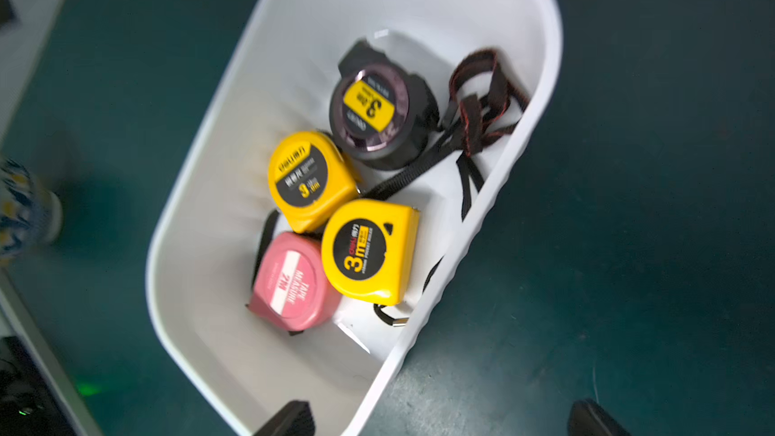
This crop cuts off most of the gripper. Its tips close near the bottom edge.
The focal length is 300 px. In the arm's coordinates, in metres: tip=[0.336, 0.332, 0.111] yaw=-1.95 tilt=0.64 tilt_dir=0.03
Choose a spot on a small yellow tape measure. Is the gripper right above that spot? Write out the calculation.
Small yellow tape measure: pixel (312, 184)
Spot straight below the gripper: (477, 357)
Error right in the image ≈ -0.098 m
Error up in the image ≈ 0.100 m
Image right, in the arm's axes = (cos(yaw), sin(yaw)) = (cos(-1.95), sin(-1.95)) = (-0.370, -0.929)
Image up, in the arm's axes = (-sin(yaw), cos(yaw)) = (0.929, -0.370)
Move = error right * image right + error up * image up = -0.098 * (-0.370, -0.929) + 0.100 * (0.929, -0.370) = (0.129, 0.054) m
Goal = tip + move = (0.336, 0.332) + (0.129, 0.054) = (0.465, 0.386) m
Length of the move = sqrt(0.129^2 + 0.054^2) = 0.140 m
Lined up (within 0.02 m)? 0.140 >= 0.02, so no
